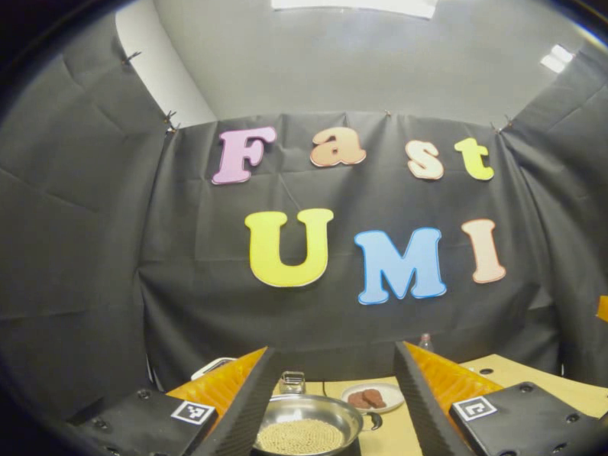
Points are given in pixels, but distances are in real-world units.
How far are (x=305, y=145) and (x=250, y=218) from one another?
501 millimetres

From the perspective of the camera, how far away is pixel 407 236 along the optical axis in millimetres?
979

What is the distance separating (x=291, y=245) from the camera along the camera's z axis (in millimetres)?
990

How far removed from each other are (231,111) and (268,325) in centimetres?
284.7

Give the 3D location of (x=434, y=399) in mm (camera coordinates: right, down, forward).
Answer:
(51, 79, 65)

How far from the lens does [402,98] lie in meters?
2.188

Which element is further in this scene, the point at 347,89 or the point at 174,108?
the point at 347,89

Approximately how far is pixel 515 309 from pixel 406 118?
133.0cm

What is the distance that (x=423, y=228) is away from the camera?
3.235 feet

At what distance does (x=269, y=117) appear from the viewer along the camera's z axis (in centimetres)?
128.7

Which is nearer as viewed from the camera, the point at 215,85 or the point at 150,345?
the point at 150,345

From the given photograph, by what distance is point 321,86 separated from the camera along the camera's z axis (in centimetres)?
225.9

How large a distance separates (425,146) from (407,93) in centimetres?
160.6

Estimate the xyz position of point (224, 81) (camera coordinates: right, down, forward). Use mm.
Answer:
(-937, -1875, 2181)

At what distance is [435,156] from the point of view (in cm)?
111.3

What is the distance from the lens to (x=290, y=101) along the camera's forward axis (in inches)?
98.25

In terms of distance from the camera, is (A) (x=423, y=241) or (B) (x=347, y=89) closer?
(A) (x=423, y=241)

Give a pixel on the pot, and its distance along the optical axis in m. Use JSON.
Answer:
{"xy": [308, 419], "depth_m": 0.418}
